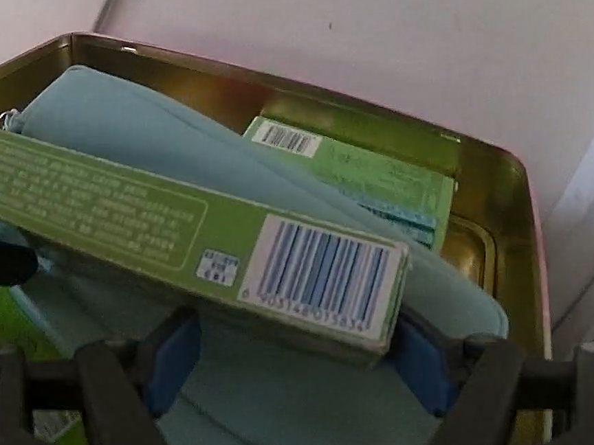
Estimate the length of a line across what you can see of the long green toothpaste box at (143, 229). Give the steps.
Real size ≈ 2.6 cm
Opposite edges: (129, 279), (159, 176)
Apparent size = √((159 - 129)² + (279 - 176)²) = 107 px
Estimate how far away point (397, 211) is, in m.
0.210
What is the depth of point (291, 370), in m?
0.125
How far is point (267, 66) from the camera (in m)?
0.298
